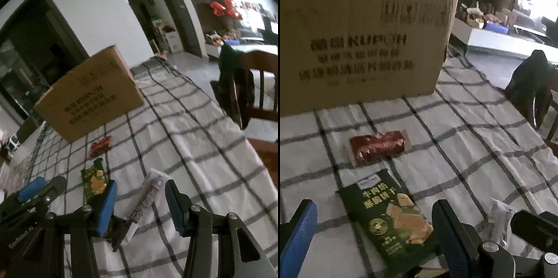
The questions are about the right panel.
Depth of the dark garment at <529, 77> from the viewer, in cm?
about 42.8 cm
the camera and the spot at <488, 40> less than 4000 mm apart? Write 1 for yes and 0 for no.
1
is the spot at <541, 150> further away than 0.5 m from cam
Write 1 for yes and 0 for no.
0
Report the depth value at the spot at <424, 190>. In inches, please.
about 8.2 in
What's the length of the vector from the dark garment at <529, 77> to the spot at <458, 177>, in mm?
about 328 mm
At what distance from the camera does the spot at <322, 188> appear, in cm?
about 18.4 cm
